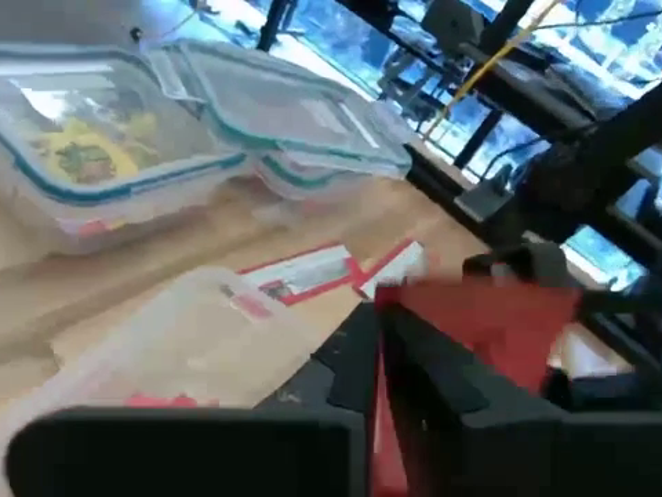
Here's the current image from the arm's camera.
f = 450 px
Q1. What's the distance to pixel (363, 296) from the camera position in mm? Tell me briefly.
A1. 462 millimetres.

Q2. For this photo, is pixel (607, 217) or pixel (133, 66) closer to the camera? Tell me briefly.
A2. Pixel (133, 66), I think.

Q3. Determine the distance from pixel (607, 217) to pixel (21, 358). Use mm. Tell me briefly.
A3. It comes to 988 millimetres.

Q4. Which of pixel (517, 430) or pixel (584, 170) is the shorter distance from the camera? Tell me briefly.
A4. Pixel (517, 430) is closer to the camera.

Q5. Depth of pixel (570, 102) minus depth of pixel (21, 358) in mm? Tell me briefly.
A5. Approximately 656 millimetres.

Q6. Work out how far pixel (570, 102) is from pixel (133, 66). Use mm. Tell me briefly.
A6. About 857 millimetres.

